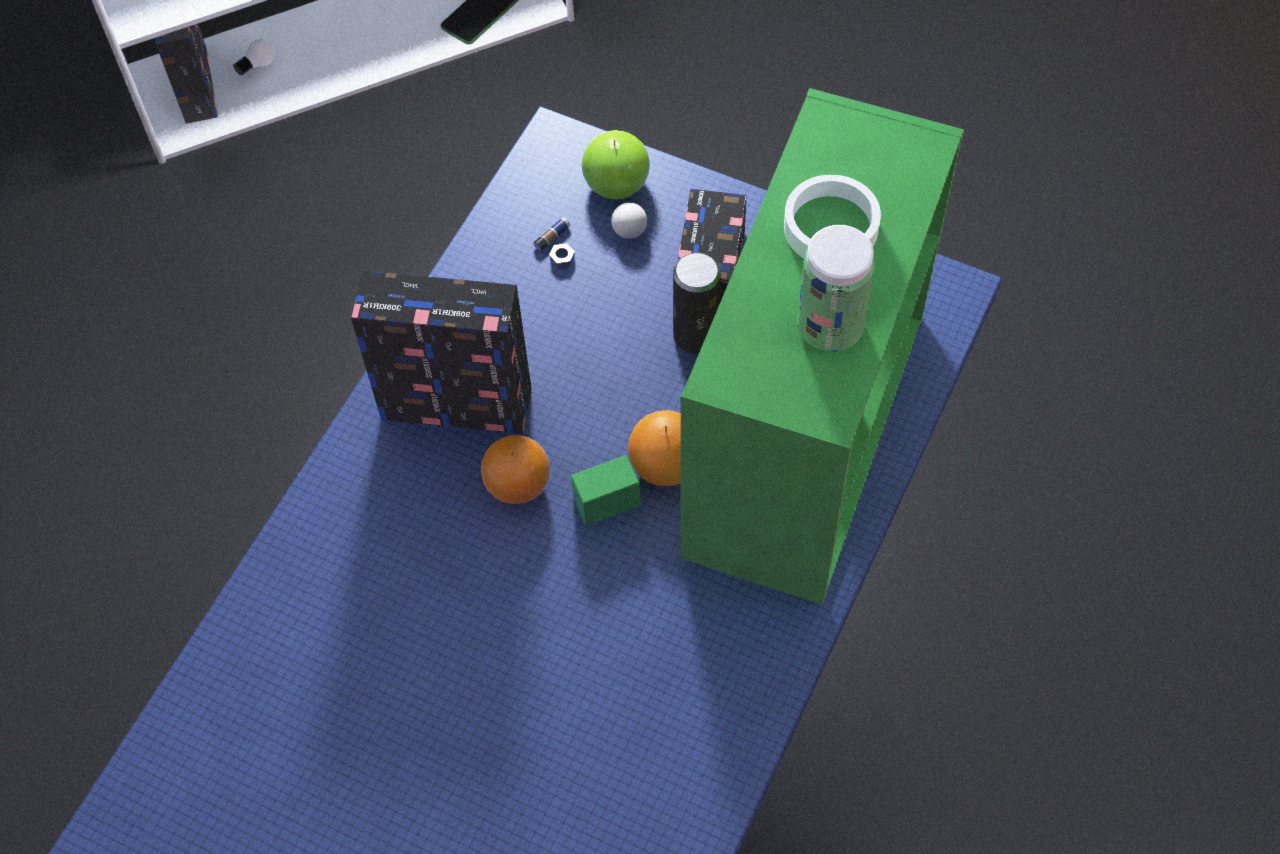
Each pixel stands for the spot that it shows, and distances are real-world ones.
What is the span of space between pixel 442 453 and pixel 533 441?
0.401ft

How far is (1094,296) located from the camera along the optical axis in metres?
2.951

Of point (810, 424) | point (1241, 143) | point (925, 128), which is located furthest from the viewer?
point (1241, 143)

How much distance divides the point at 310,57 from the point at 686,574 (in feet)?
5.662

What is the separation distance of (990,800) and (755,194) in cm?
98.0

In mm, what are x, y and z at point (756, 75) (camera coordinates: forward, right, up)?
(3207, 214, 646)

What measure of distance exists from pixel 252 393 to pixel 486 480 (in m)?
1.109

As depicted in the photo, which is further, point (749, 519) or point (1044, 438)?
point (1044, 438)

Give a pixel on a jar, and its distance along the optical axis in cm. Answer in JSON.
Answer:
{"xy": [835, 288], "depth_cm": 152.6}

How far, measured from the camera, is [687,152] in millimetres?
3121

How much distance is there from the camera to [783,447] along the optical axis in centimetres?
160.7

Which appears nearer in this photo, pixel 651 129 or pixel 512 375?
pixel 512 375

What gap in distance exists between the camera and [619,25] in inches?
128.91

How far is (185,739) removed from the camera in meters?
1.802

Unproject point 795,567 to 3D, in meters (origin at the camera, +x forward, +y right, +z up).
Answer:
(1.810, 0.161, -0.146)

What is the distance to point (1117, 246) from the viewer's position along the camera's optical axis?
9.845ft

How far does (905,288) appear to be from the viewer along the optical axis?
1.650 meters

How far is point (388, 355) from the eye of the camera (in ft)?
6.103
